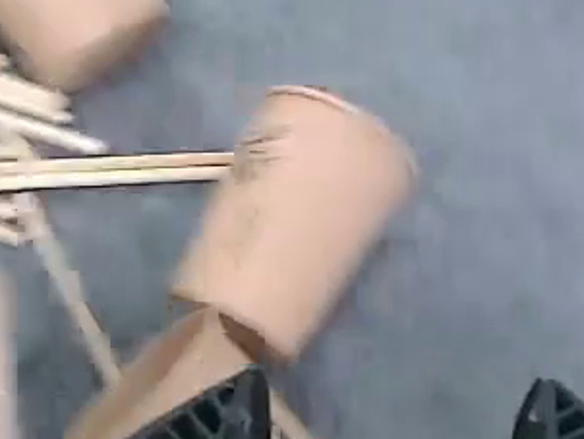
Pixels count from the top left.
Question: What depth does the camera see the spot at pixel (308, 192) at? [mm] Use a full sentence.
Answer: From where the picture was taken, the spot at pixel (308, 192) is about 308 millimetres away.

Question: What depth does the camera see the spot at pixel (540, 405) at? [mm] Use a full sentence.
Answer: From where the picture was taken, the spot at pixel (540, 405) is about 113 millimetres away.

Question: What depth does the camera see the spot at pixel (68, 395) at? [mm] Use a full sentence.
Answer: From where the picture was taken, the spot at pixel (68, 395) is about 317 millimetres away.

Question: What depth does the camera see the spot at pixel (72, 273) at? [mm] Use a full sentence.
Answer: From where the picture was taken, the spot at pixel (72, 273) is about 332 millimetres away.

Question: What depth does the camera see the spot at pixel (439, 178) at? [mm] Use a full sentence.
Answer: From where the picture was taken, the spot at pixel (439, 178) is about 396 millimetres away.

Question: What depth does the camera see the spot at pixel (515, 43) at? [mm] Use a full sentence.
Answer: From where the picture was taken, the spot at pixel (515, 43) is about 436 millimetres away.

